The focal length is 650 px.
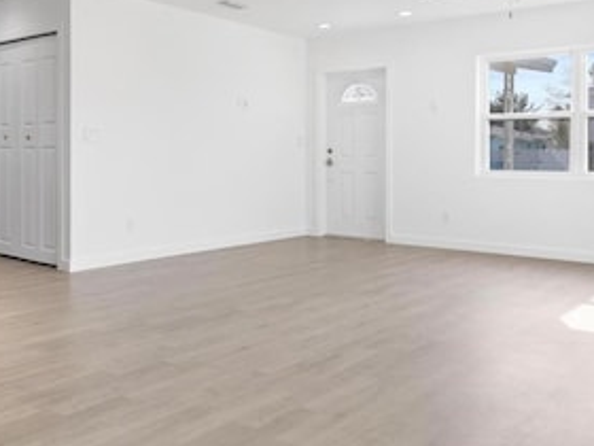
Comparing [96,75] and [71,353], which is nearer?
[71,353]

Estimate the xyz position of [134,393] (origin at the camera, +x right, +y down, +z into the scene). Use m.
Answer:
(-0.72, 0.74, 2.90)

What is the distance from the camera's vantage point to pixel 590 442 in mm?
2599

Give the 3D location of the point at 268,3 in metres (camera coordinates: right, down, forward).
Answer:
(-0.29, -2.21, 6.36)

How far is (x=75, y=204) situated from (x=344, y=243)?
11.0 feet

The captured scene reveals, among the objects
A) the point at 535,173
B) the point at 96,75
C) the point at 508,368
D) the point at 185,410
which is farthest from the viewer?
the point at 535,173

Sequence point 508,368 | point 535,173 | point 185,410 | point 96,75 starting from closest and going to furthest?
point 185,410
point 508,368
point 96,75
point 535,173

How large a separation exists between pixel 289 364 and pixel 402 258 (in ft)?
11.8

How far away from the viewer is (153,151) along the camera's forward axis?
6417 millimetres

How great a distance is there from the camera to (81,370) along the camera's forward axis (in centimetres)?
317

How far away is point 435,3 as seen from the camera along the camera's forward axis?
255 inches

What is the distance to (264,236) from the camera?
7953 millimetres

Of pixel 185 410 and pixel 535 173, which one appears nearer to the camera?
pixel 185 410

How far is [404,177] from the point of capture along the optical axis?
7762mm

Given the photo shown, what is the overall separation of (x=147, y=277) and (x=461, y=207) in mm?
3660

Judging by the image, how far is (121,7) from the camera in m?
5.93

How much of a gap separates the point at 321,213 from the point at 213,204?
1.90m

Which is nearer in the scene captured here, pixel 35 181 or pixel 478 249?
pixel 35 181

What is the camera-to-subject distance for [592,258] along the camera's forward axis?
6664 millimetres

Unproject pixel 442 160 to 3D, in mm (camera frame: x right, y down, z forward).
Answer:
(1610, -730, 7484)

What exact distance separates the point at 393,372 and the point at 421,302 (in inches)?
62.2

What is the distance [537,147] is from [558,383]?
4.32 m

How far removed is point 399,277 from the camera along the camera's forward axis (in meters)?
5.74
